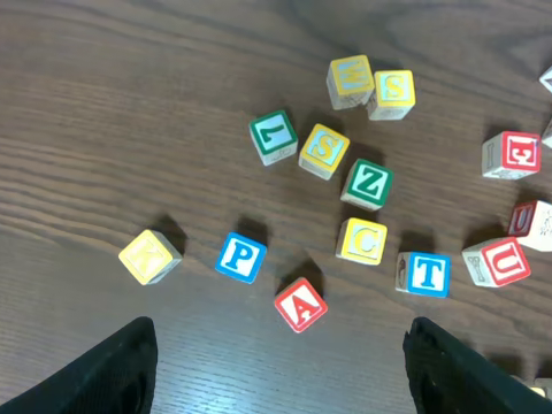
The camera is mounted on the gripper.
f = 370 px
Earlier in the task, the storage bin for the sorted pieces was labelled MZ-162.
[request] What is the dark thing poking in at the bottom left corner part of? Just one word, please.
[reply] Gripper
[request] depth from camera for the cube at column 299, row 304
[reply] 271 mm from the camera.
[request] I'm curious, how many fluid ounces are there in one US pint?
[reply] There are 16 US fluid ounces in one US pint.
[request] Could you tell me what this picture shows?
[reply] Colorful letter blocks are scattered over a dark wood-grain surface, with two black gripper fingers reaching in from the bottom edge.
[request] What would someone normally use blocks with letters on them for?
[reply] They are normally used for playing and learning letters or spelling words.
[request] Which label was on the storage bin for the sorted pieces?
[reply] MZ-162
[request] How much distance separates the camera from the spot at column 92, row 248?
[reply] Maybe 308 mm.
